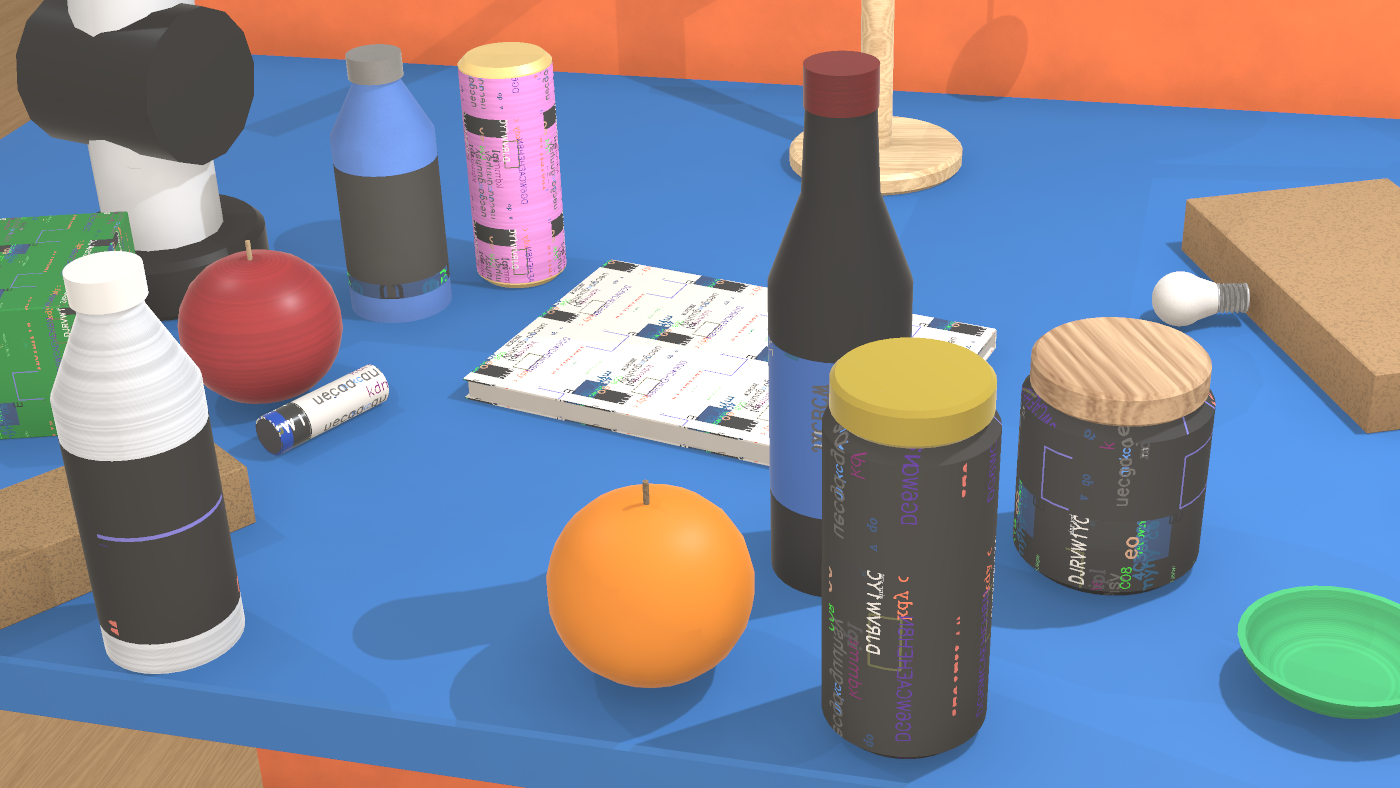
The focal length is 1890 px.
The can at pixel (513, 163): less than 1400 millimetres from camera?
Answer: yes
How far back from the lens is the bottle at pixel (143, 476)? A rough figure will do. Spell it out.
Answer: seven hundred forty millimetres
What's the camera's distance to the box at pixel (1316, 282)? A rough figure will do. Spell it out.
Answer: one thousand one millimetres
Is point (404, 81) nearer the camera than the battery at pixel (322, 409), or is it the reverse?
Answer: the battery at pixel (322, 409)
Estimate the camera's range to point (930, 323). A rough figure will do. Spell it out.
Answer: one thousand twenty millimetres
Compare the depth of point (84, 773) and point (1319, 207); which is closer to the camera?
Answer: point (1319, 207)
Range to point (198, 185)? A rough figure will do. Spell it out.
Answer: one thousand seventy-eight millimetres
